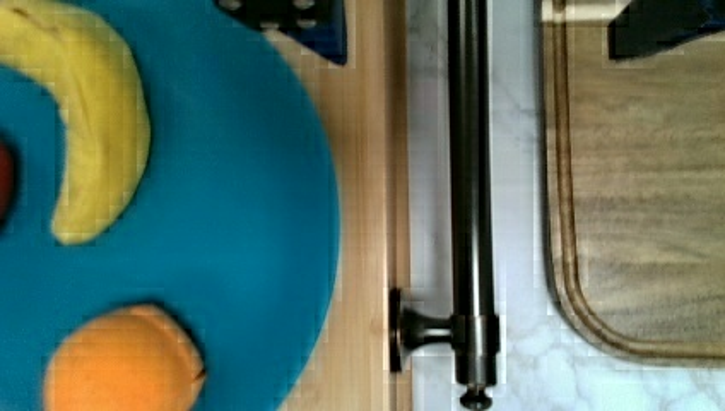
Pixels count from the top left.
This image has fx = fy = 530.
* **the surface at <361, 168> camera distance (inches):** 10
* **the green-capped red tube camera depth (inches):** No green-capped red tube in this image
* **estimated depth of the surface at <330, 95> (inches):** 10
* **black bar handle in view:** Yes
